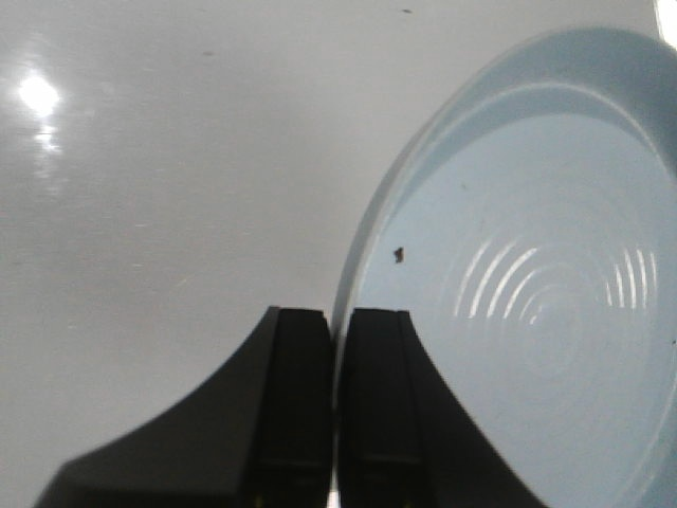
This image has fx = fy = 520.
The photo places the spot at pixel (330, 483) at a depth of 0.07 m.
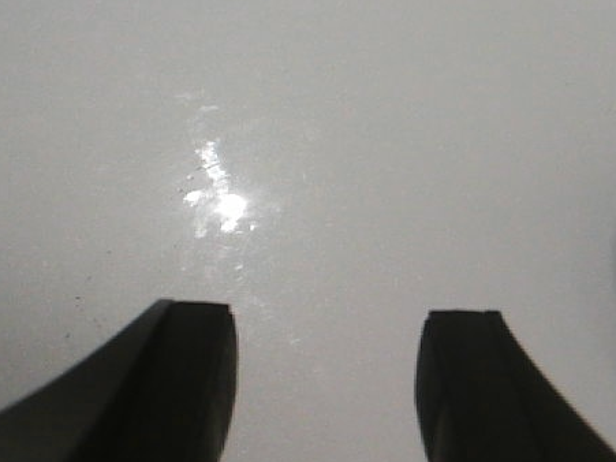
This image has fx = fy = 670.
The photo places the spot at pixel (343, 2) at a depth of 0.47 m.
